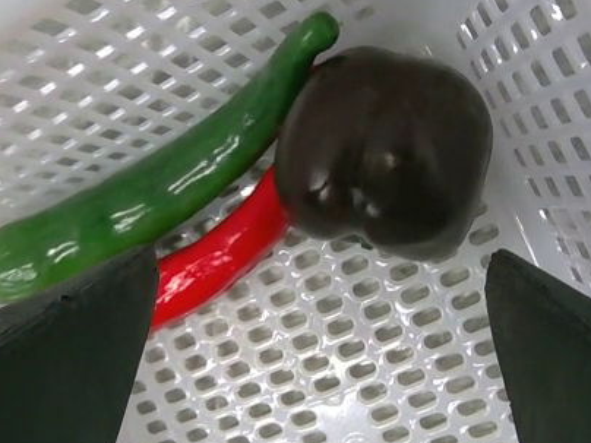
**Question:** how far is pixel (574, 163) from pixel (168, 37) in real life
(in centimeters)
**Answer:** about 11.2 centimeters

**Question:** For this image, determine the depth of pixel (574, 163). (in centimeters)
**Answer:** about 13.9 centimeters

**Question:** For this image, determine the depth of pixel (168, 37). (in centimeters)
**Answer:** about 15.7 centimeters

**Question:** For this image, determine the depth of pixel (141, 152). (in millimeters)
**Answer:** about 218 millimeters

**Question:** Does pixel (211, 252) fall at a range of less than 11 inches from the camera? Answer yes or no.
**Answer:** yes

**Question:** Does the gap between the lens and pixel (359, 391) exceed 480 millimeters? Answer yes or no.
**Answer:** no

